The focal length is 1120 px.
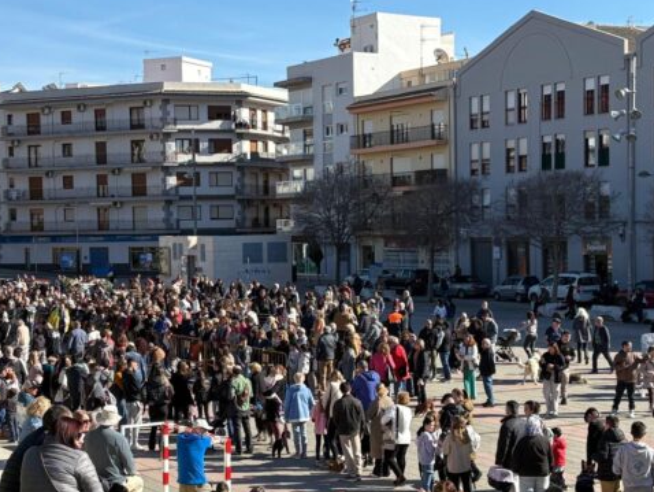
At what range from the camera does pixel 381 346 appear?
2051 cm

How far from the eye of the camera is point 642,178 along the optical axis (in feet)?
164

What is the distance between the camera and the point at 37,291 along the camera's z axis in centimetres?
3664

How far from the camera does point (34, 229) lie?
261 feet

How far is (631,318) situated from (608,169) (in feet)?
47.3

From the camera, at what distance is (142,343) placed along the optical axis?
2442 centimetres

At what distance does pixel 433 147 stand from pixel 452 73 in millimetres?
5450

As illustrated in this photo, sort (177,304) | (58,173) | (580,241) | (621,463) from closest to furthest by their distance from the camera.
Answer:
(621,463) < (177,304) < (580,241) < (58,173)

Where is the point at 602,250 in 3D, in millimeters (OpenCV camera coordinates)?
(12929, 198, 52717)

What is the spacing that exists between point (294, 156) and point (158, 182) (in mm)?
9771

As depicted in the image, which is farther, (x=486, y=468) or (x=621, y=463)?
(x=486, y=468)

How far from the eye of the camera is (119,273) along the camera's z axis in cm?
7559

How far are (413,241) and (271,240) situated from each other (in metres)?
9.93

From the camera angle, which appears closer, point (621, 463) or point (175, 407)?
point (621, 463)

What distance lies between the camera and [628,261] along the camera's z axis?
50.9 meters

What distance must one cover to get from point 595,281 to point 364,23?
34.7m

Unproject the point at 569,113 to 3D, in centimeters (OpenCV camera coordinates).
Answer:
(1166, -637, 5416)

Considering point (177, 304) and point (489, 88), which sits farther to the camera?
point (489, 88)

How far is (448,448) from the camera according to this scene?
14.1 meters

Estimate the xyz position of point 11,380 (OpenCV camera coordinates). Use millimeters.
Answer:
(-5343, 2270, 18780)

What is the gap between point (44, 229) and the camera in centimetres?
7919

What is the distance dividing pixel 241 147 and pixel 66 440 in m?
70.7

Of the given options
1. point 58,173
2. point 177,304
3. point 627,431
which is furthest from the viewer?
point 58,173
